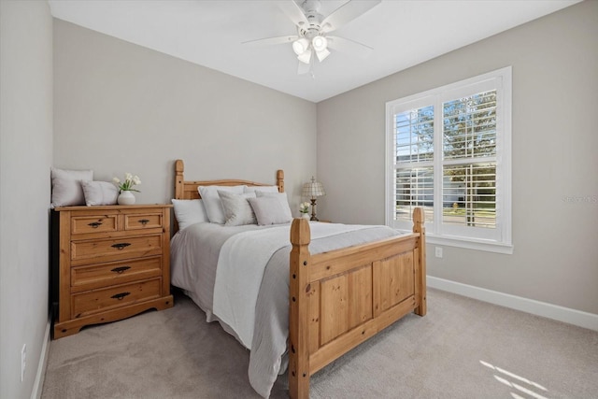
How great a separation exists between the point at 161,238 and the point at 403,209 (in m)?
2.82

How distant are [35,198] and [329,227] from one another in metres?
2.02

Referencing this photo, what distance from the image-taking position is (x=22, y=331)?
1157mm

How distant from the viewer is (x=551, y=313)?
7.83ft

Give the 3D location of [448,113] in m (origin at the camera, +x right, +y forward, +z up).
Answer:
(1.68, 3.04, 0.96)

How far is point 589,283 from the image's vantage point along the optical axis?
7.28ft

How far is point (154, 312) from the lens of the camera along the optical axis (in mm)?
2488

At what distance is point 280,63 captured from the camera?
10.7ft

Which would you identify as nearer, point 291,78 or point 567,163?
point 567,163

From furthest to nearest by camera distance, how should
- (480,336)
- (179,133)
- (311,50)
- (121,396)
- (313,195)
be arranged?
(313,195) → (179,133) → (311,50) → (480,336) → (121,396)

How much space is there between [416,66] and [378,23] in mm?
1088

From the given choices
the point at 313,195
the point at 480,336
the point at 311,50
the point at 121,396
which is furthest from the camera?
the point at 313,195

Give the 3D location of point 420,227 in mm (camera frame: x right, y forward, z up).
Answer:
(1089, 2426, -250)

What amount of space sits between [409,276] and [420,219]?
20.1 inches

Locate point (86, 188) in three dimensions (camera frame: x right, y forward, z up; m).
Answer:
(-1.85, 2.36, 0.10)

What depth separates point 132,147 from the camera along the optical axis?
9.40ft

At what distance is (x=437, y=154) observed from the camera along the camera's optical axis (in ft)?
10.3

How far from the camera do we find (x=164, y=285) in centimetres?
257

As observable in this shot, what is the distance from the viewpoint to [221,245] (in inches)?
81.8

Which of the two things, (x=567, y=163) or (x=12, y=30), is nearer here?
(x=12, y=30)

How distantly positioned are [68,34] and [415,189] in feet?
12.9

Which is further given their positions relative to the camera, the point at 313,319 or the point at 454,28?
the point at 454,28

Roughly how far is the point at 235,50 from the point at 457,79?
245cm
